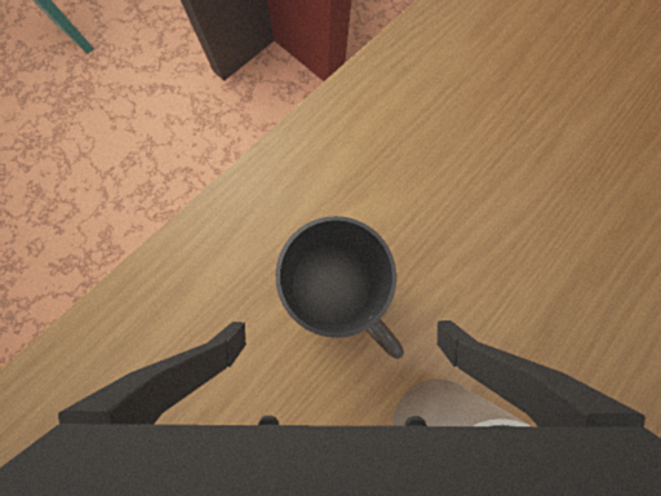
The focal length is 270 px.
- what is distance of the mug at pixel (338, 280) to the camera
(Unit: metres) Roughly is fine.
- Its depth is about 0.26 m.
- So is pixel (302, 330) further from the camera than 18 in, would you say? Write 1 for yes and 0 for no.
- 0
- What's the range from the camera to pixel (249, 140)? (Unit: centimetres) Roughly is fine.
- It's about 110 cm away.
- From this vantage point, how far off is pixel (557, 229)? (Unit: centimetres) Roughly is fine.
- About 28 cm.
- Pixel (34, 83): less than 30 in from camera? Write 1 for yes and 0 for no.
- 0
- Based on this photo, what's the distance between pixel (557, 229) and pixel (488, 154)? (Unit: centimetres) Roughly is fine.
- I'd say 11 cm.
